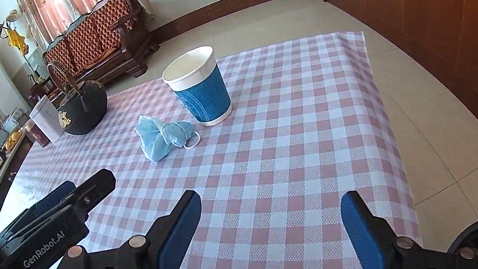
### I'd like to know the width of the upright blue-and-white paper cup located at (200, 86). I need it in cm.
Best guess: 6.0 cm.

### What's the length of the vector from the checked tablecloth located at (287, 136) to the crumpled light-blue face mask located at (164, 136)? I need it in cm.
14.6 cm

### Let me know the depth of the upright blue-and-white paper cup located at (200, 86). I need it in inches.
Depth: 10.0 in.

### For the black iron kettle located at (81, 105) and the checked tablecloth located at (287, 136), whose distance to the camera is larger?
The black iron kettle is further away.

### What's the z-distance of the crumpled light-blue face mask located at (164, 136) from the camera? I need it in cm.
It's about 26.5 cm away.

